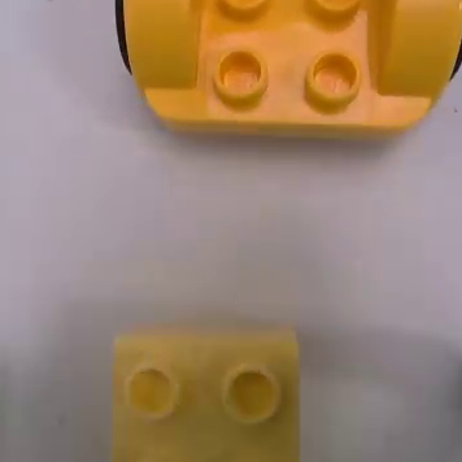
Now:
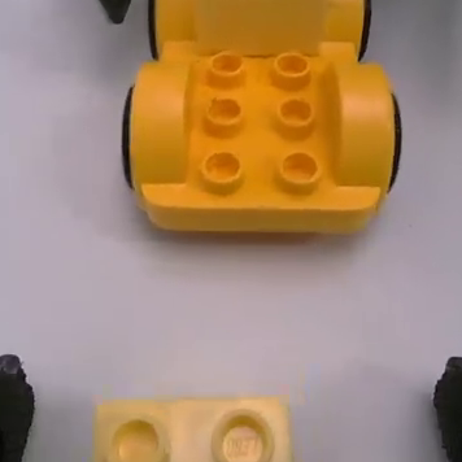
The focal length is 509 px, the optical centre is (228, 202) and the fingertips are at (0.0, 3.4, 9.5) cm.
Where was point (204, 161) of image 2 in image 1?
[218, 64]
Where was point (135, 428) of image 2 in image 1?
[149, 374]
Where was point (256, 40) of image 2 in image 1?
out of view
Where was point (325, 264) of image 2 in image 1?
[356, 168]
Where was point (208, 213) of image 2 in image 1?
[223, 124]
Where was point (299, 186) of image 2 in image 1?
[332, 101]
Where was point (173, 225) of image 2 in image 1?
[181, 127]
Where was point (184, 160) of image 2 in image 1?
[193, 58]
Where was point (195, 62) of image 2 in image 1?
out of view
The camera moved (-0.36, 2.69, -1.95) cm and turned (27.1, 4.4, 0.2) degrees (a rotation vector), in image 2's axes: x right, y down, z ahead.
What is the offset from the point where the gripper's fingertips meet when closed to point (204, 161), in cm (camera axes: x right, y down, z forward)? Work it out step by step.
Same point in image 1: (218, 64)
Lens distortion: small
Corrected for the turn = (218, 64) rotated by (-27.1, -4.4, -0.2) degrees = (178, 310)
Shift in y = 310 - 161 = 149 px
Pixels from centre = 310 - 202 = 108 px
Depth = (focal length * move down - pixels from centre * move ahead) / shift = (509 * 2.69 - 108 * (-1.95)) / 149 = (1369.21 - (-210.6)) / 149 = 1579.81 / 149 = 10.6 cm
Right of the camera = (x - centre x) * depth / focal length = (204 - 228) * 10.6 / 509 = -0.5 cm
Down from the camera = (y - centre y) * depth / focal length = (161 - 202) * 10.6 / 509 = -0.9 cm
Offset = (right, down, depth) - fingertips = (-0.5, -0.9, 10.6) - (0.0, 3.4, 9.5) = (-0.5, -4.3, 1.1) cm
Between the fingers? no
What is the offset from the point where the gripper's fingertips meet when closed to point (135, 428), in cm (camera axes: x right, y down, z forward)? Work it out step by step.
Same point in image 1: (149, 374)
Lens distortion: small
Corrected for the turn = (149, 374) rotated by (-27.1, -4.4, -0.2) degrees = (72, 733)
Shift in y = 733 - 428 = 305 px
Pixels from centre = 733 - 202 = 531 px
Depth = (focal length * move down - pixels from centre * move ahead) / shift = (509 * 2.69 - 531 * (-1.95)) / 305 = (1369.21 - (-1035.45)) / 305 = 2404.66 / 305 = 7.9 cm
Right of the camera = (x - centre x) * depth / focal length = (135 - 228) * 7.9 / 509 = -1.4 cm
Down from the camera = (y - centre y) * depth / focal length = (428 - 202) * 7.9 / 509 = 3.5 cm
Offset = (right, down, depth) - fingertips = (-1.4, 3.5, 7.9) - (0.0, 3.4, 9.5) = (-1.4, 0.1, -1.6) cm
Between the fingers? yes
